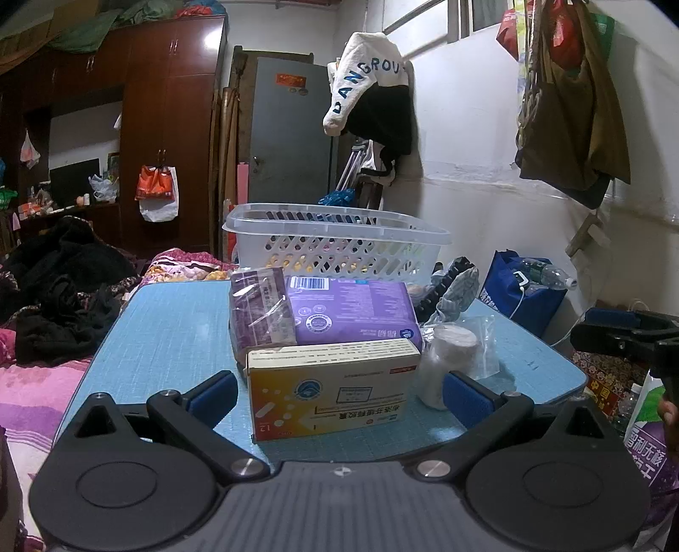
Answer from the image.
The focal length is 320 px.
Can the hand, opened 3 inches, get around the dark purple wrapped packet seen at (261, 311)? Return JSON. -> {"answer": true}
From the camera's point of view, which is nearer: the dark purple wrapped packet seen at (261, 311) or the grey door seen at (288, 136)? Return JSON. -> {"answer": "dark purple wrapped packet"}
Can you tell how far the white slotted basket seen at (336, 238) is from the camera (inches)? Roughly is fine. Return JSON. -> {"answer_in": 14}
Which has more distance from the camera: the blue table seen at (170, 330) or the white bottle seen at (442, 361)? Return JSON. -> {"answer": "blue table"}
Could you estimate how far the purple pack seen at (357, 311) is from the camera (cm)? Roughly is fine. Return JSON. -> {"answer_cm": 26}
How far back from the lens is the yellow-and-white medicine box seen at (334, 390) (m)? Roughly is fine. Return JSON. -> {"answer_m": 0.21}
